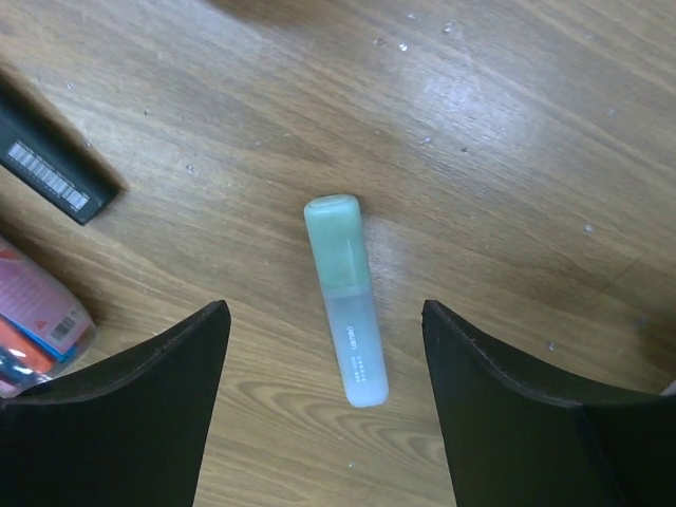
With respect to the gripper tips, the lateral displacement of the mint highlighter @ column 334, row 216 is 0.4 cm to the right.
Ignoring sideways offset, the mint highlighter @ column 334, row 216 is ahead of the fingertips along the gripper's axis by 4.3 cm.
